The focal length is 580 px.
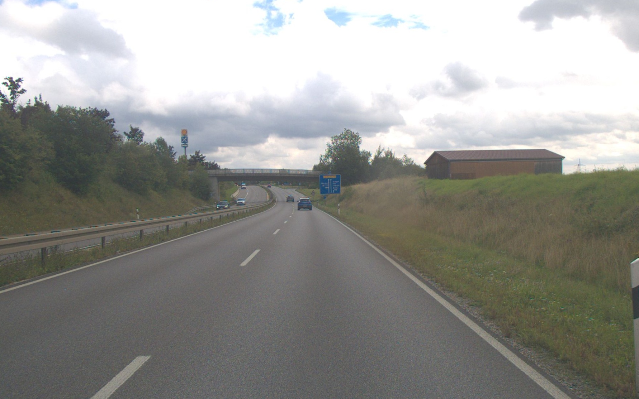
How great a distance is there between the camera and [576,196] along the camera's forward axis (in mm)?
18201

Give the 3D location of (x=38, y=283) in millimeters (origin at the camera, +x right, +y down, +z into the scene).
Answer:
(-5250, 1488, 10935)

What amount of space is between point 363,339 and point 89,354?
2.80 meters

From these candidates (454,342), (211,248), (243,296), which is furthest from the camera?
(211,248)

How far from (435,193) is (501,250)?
2141 centimetres

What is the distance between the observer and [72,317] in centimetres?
765

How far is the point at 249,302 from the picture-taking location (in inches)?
334

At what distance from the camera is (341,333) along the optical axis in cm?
665

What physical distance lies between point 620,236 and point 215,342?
10.3 m

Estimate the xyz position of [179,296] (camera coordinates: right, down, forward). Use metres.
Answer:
(-2.21, 1.45, 9.17)

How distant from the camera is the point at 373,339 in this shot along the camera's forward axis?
20.7 feet

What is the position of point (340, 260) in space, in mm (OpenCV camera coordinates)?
(538, 1471, 14496)

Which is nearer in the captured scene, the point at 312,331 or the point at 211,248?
the point at 312,331

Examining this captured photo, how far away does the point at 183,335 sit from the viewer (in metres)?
6.55

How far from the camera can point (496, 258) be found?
15.9 meters

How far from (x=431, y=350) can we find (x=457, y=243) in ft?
49.2

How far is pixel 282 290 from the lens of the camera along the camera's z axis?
9.75 metres

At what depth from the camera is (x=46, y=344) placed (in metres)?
6.26

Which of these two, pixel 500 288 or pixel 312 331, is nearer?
pixel 312 331

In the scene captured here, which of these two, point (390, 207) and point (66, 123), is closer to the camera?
point (390, 207)

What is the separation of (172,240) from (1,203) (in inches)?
976

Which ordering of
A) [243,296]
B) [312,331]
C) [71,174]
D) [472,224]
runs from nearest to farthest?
1. [312,331]
2. [243,296]
3. [472,224]
4. [71,174]

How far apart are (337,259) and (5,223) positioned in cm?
3081
